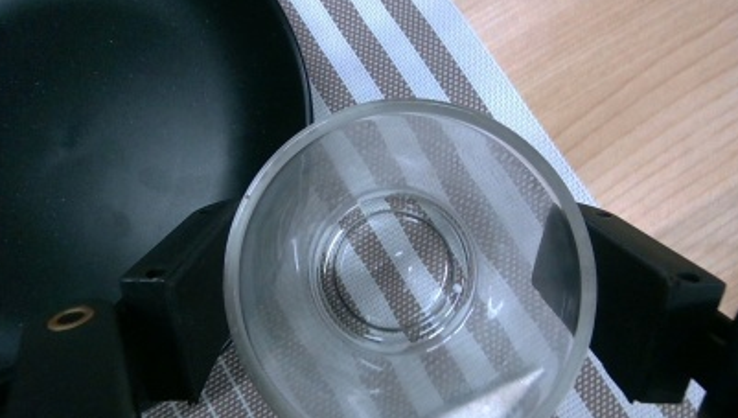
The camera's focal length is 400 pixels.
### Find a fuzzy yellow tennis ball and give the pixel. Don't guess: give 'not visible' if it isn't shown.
not visible

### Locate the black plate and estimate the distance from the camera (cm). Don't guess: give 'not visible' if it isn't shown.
[109, 127], 16.7 centimetres

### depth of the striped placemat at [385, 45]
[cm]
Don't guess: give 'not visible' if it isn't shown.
approx. 17.4 centimetres

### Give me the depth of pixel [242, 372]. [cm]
approx. 15.9 centimetres

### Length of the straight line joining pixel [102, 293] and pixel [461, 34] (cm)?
approx. 18.4 centimetres

